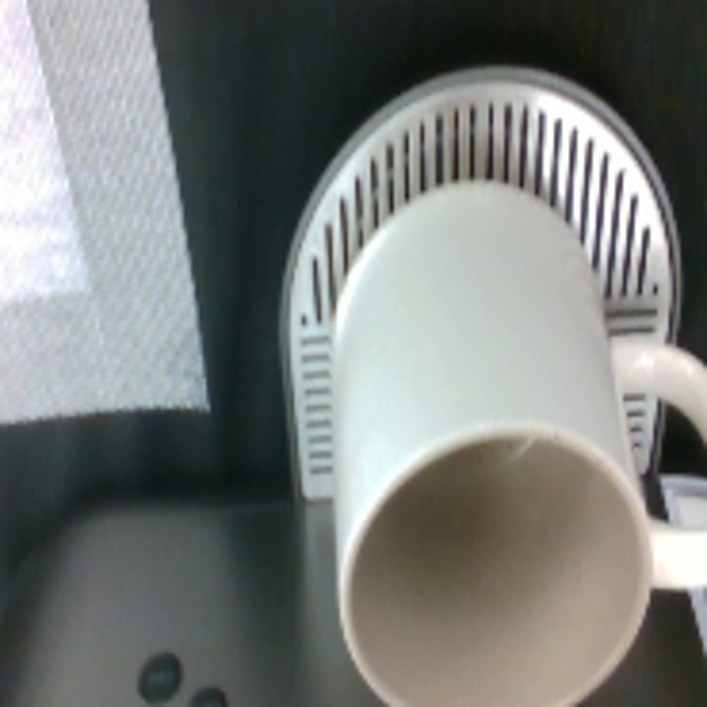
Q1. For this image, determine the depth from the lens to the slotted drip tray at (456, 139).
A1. 32.3 cm.

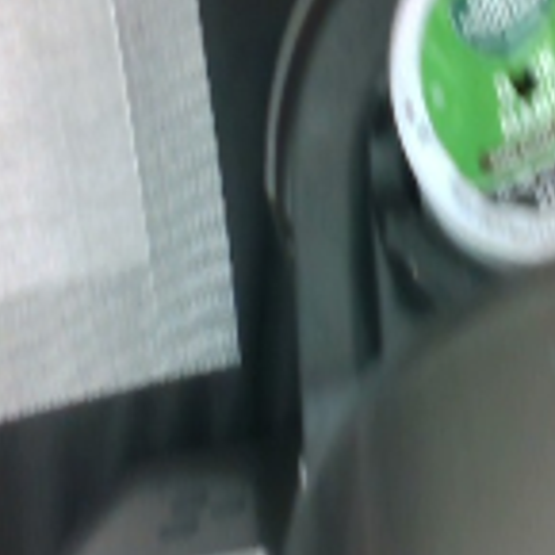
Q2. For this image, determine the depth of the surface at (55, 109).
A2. 48.5 cm.

